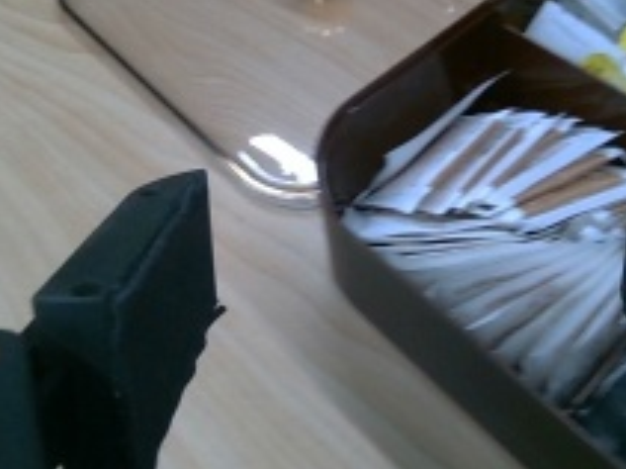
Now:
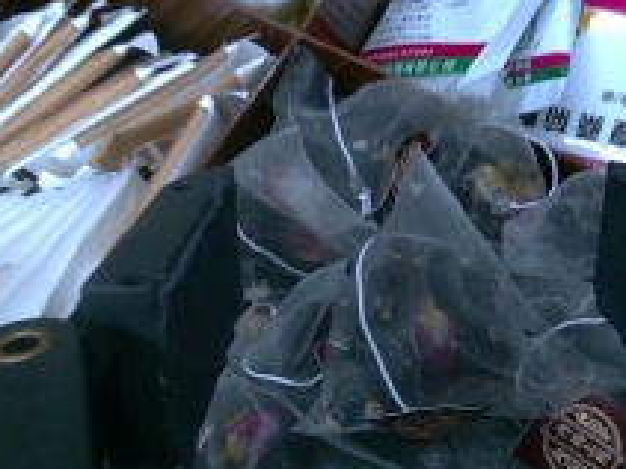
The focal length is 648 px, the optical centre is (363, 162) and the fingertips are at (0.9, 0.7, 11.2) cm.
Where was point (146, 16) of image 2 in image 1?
[622, 136]
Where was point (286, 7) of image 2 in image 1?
out of view
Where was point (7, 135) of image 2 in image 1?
[530, 196]
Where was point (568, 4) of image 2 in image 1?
out of view
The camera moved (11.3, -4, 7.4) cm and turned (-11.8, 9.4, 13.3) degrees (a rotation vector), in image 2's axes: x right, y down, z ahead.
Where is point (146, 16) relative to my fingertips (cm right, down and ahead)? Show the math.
In image 1: (622, 136)
Lens distortion: small
Corrected for the turn = (622, 136) rotated by (11.8, -9.4, -13.3) degrees = (485, -42)
Parallax in x = 485 − 146 = 339 px
Pixels from centre = 485 − 363 = 122 px
Depth = (focal length × move right − pixels from centre × move ahead) / parallax = (648 × 11.3 − 122 × 7.4) / 339 = (7322.4 − 902.8) / 339 = 6419.6 / 339 = 18.9 cm
Right of the camera = (x − centre x) × depth / focal length = (146 − 363) × 18.9 / 648 = -6.3 cm
Down from the camera = (y − centre y) × depth / focal length = (16 − 162) × 18.9 / 648 = -4.3 cm
Offset = (right, down, depth) − fingertips = (-6.3, -4.3, 18.9) − (0.9, 0.7, 11.2) = (-7.2, -5.0, 7.7) cm
Between the fingers? no
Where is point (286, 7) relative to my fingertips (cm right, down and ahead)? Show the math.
In image 1: out of view, so can't triangulate
Depth by eye ≈ 18.8 cm
Right of the camera = (x − centre x) × depth / focal length = (286 − 363) × 18.8 / 648 = -2.2 cm
Down from the camera = (y − centre y) × depth / focal length = (7 − 162) × 18.8 / 648 = -4.5 cm
Offset = (right, down, depth) − fingertips = (-2.2, -4.5, 18.8) − (0.9, 0.7, 11.2) = (-3.1, -5.2, 7.6) cm
Between the fingers? no
